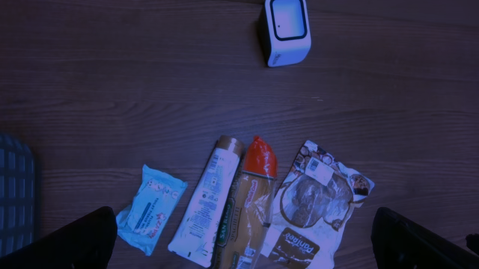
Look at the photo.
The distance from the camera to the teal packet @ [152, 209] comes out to 39 centimeters.
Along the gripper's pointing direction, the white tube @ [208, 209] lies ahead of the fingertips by 24 centimeters.
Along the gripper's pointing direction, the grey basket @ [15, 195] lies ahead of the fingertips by 17 centimeters.
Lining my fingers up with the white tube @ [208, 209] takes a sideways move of 5 centimeters to the left.
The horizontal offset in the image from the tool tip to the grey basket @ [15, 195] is 29 centimeters to the left.
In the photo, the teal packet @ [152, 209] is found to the left of the gripper.
